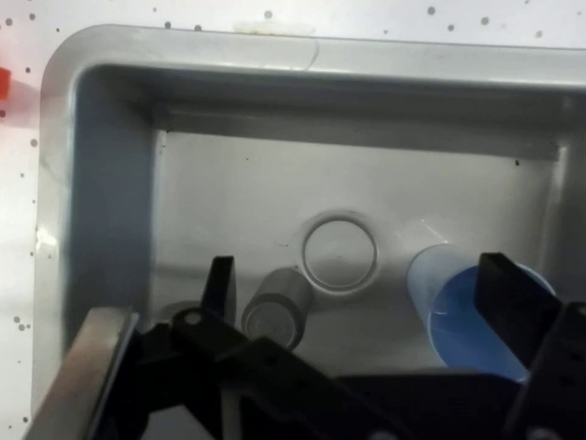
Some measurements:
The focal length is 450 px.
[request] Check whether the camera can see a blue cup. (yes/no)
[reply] Yes
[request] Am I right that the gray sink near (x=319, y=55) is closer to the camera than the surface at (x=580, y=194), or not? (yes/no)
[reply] Yes
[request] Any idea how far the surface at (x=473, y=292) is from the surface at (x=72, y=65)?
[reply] 17.4 centimeters
